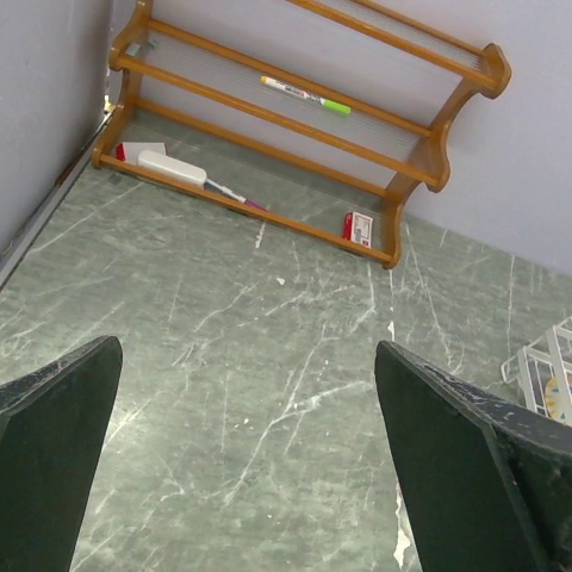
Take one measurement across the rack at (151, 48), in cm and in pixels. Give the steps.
Physical size ≈ 49.4 cm
Edge pixels: (114, 42), (447, 158)
Size in pixels = √((447 − 114)² + (158 − 42)²) = 353 px
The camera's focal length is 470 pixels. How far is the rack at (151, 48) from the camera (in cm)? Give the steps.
Depth = focal length × physical size / size in pixels = 470 × 49.4 / 353 = 65.8 cm
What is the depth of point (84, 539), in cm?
41.4
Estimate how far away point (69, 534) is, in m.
0.112
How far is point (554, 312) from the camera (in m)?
0.836
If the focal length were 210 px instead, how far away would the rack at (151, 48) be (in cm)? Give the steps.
Depth = focal length × physical size / size in pixels = 210 × 49.4 / 353 = 29.4 cm
